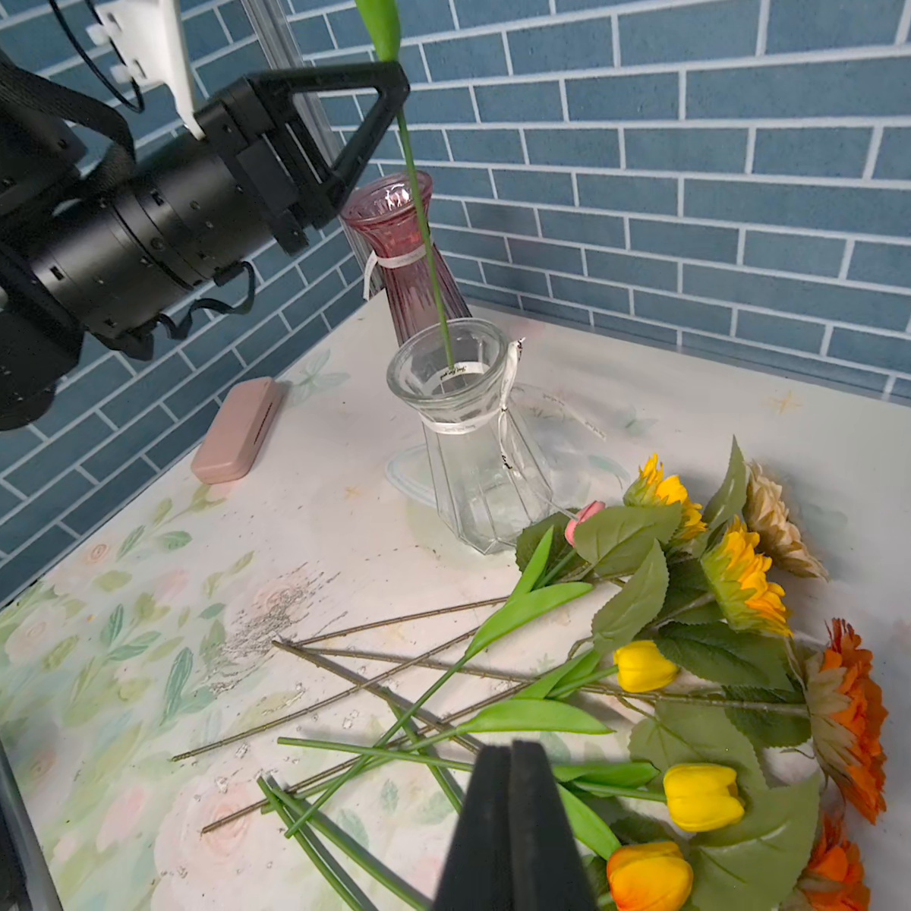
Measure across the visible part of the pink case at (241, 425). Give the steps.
Real size: about 15.9 cm
Edge pixels: (210, 483), (268, 377)
Apparent size = sqrt((268 - 210)^2 + (483 - 377)^2) = 121 px
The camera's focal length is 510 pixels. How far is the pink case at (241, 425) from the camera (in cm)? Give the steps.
Distance = focal length * real size / apparent size = 510 * 15.9 / 121 = 67.0 cm
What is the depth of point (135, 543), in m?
0.618
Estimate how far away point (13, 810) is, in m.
0.439
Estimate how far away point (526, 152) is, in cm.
57.3
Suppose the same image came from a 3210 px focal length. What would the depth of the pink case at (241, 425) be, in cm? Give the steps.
Distance = focal length * real size / apparent size = 3210 * 15.9 / 121 = 421.8 cm
